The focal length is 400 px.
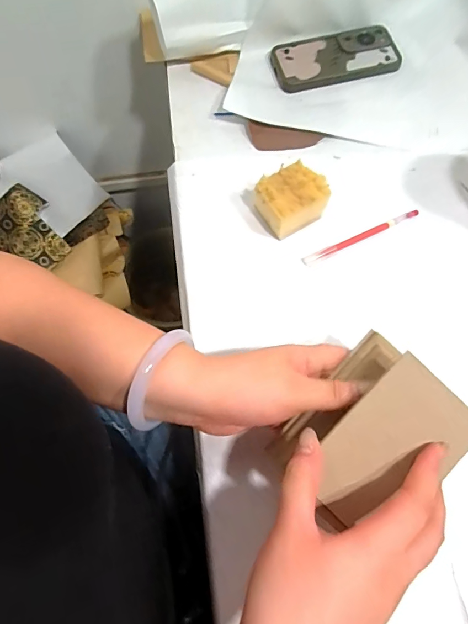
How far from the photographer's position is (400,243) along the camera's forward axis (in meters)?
0.439

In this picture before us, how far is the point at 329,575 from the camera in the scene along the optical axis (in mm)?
223

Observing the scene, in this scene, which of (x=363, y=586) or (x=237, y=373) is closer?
(x=363, y=586)

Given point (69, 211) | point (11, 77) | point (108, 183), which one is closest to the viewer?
point (11, 77)

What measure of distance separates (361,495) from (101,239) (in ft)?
2.276

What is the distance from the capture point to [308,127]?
0.492 meters

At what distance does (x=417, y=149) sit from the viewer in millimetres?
483

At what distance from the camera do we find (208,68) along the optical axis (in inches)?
21.49

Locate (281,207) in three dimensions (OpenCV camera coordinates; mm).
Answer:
(50, -108, 414)

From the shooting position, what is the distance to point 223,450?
1.192ft

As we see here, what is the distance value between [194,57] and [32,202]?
1.323ft

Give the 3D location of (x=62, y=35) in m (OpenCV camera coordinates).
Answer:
(-0.232, -0.375, 0.538)

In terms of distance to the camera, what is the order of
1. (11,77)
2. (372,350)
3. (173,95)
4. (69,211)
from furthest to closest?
(69,211) → (11,77) → (173,95) → (372,350)

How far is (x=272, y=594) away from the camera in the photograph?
22.1cm

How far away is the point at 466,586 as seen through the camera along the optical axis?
1.080 feet

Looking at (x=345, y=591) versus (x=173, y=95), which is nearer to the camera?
(x=345, y=591)

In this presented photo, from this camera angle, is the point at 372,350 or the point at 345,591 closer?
the point at 345,591

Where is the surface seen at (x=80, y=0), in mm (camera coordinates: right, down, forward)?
(-186, -379, 484)

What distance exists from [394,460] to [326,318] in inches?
6.53

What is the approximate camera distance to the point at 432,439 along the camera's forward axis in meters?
0.279

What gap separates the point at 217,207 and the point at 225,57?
0.797 feet

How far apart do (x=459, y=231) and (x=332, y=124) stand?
0.200 m
